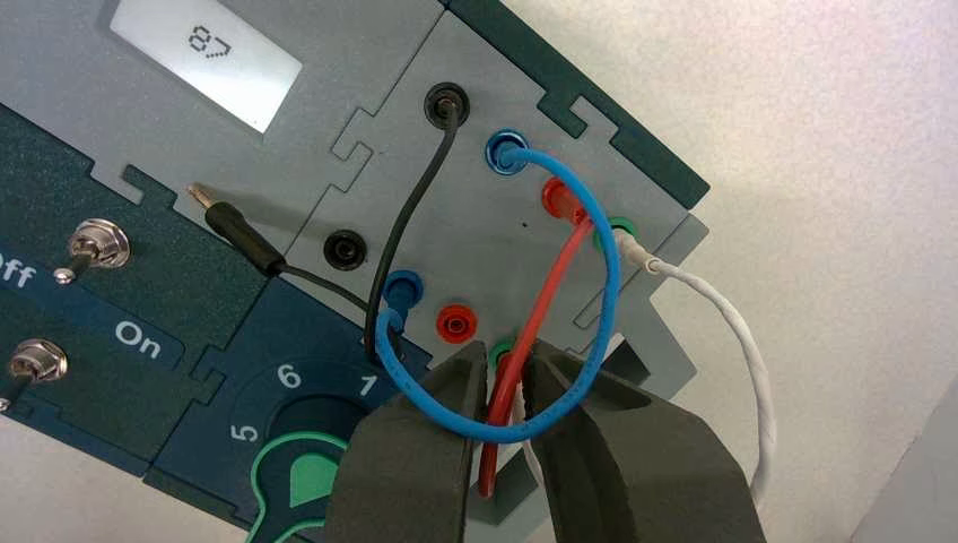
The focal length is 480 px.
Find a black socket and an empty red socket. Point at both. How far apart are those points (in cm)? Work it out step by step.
Black socket: at (343, 250), depth ~ 15.9 cm
Empty red socket: at (455, 322), depth ~ 17.0 cm
Gap in the image plane ~ 4.4 cm
Depth gap = 17.0 - 15.9 = 1.1 cm
Distance = sqrt(gap in the image plane**2 + depth gap**2) = sqrt(4.4**2 + 1.1**2) = 4.5 cm
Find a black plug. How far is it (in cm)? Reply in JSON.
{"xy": [236, 222], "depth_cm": 14.2}
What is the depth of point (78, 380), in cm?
17.4
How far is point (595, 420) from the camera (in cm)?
8.3
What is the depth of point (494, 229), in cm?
16.0
